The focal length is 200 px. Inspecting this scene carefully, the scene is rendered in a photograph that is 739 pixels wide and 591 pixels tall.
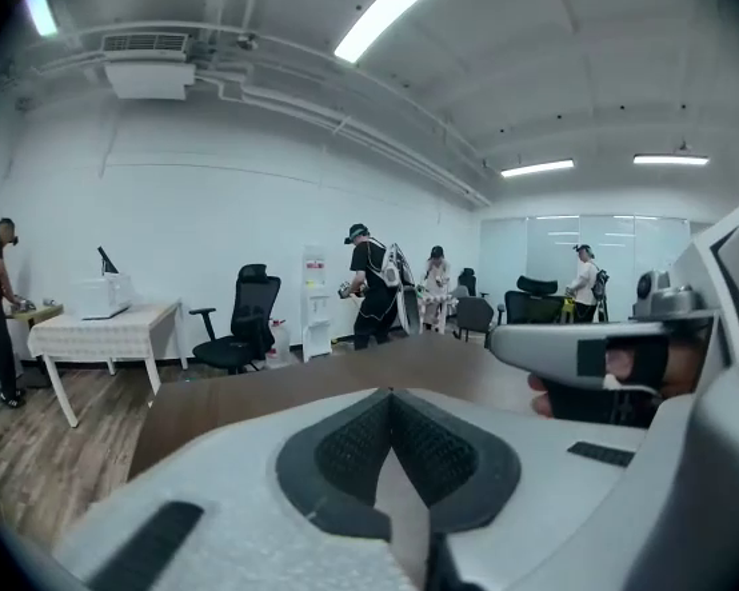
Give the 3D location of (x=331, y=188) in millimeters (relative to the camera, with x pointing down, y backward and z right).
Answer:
(-1389, -2440, -515)

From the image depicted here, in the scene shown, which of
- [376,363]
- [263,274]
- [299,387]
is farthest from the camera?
[263,274]

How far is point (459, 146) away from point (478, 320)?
334.5cm

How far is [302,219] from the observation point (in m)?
2.299

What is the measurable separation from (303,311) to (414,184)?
9.139 ft

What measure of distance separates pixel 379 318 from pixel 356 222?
5.082ft

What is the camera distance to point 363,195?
270.5 cm

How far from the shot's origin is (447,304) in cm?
280.8

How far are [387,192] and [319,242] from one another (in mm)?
1388

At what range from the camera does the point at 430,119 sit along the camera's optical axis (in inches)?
99.71

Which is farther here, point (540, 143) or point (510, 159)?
point (510, 159)

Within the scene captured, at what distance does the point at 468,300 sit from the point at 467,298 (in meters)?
0.034

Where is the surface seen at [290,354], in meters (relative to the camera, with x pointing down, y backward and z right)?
(0.707, -2.334, -0.959)

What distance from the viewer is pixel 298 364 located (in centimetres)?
68.8

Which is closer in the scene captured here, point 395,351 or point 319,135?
point 395,351

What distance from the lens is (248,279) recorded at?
172.3cm

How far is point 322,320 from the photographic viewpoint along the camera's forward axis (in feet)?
7.752

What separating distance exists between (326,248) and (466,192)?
3.003 m

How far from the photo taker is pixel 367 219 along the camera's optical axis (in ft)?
9.150

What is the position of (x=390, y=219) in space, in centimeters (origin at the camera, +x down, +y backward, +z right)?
(-118.8, -300.3, 31.1)

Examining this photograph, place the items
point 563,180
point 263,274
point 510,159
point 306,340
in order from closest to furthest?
point 263,274 < point 306,340 < point 563,180 < point 510,159

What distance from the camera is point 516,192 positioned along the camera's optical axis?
11.235 feet

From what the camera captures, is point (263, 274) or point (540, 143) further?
point (540, 143)
